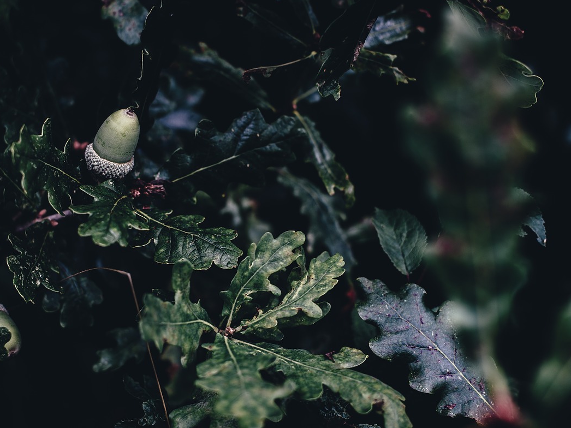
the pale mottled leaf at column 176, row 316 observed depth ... 19.0 cm.
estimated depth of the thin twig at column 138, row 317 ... 22.9 cm.
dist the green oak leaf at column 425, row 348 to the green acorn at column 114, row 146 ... 14.2 cm.
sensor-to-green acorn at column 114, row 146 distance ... 22.4 cm.
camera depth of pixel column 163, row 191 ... 25.0 cm.
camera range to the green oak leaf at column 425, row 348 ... 22.0 cm.
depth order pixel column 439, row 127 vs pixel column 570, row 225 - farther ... Pixel column 570, row 225.
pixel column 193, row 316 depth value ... 19.9 cm.
